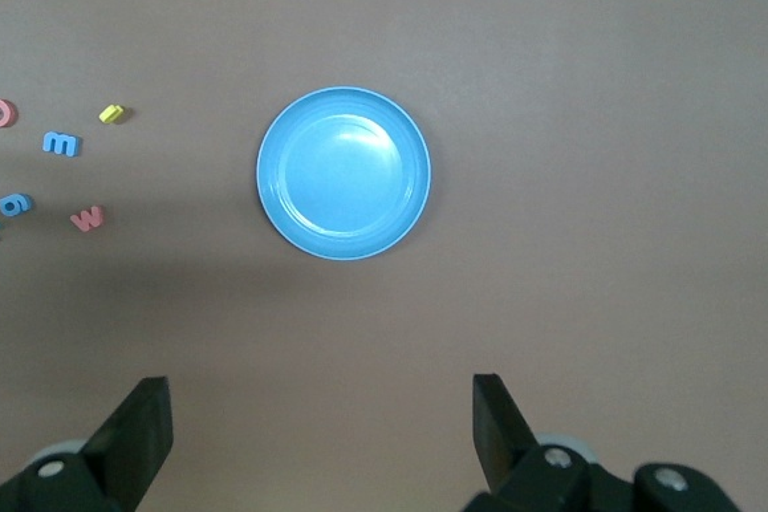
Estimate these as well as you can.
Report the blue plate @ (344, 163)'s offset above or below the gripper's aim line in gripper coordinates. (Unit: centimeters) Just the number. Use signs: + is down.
-4.6
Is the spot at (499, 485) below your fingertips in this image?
yes
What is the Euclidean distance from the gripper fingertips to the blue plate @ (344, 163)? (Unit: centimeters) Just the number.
45.0
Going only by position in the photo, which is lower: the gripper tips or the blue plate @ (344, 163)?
the gripper tips
